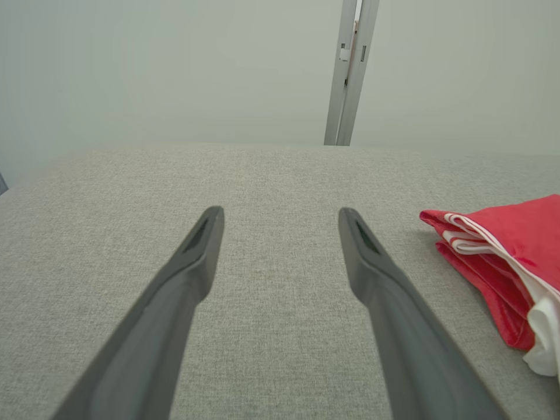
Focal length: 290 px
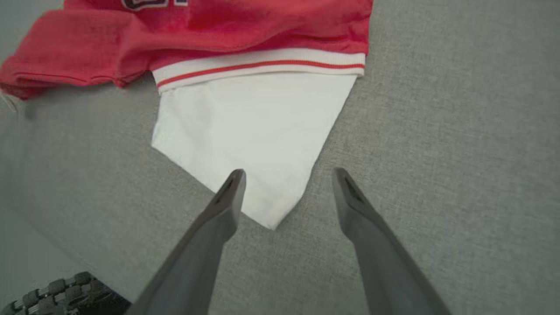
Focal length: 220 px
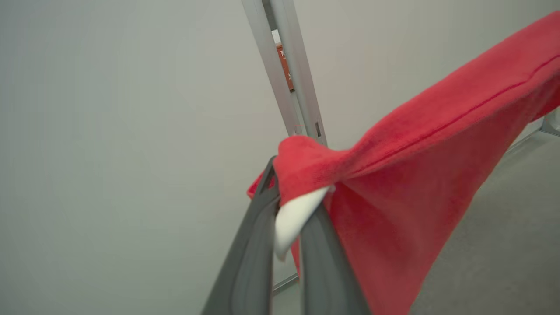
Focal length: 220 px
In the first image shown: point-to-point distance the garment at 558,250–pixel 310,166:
26.9 centimetres.
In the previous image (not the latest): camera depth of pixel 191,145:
15.2 centimetres.
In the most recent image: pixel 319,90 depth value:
42.5 centimetres.
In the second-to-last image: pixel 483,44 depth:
15.5 centimetres.
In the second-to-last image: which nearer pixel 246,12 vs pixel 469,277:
Pixel 469,277.
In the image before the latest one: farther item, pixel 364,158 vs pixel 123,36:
Pixel 123,36.
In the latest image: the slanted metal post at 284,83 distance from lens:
40.1 centimetres.
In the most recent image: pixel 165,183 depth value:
41.0 centimetres.
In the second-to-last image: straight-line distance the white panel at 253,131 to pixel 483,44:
18.4 centimetres.
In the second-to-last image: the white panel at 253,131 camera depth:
15.5 centimetres.
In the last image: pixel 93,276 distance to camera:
44.4 centimetres.
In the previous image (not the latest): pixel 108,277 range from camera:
15.4 centimetres.
